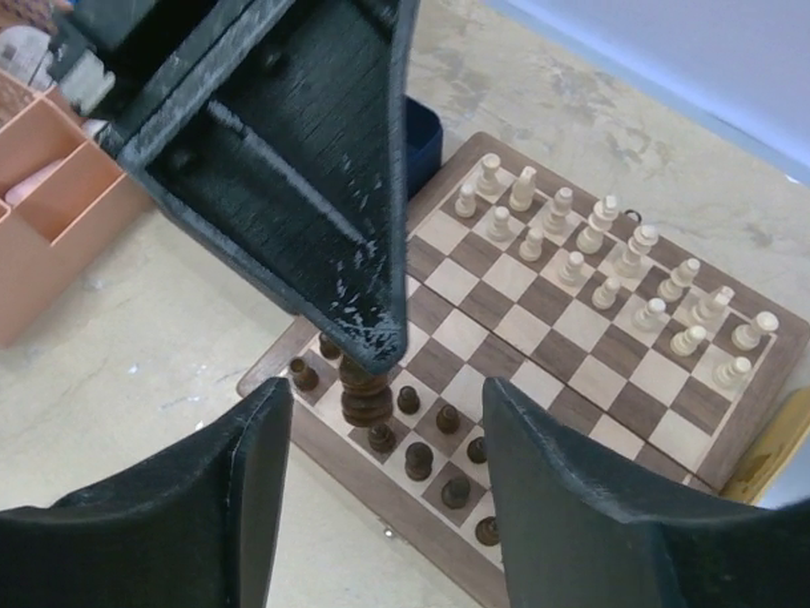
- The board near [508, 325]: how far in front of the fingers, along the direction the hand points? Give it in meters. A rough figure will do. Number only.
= 0.17
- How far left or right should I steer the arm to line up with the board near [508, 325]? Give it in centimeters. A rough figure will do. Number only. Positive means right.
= +8
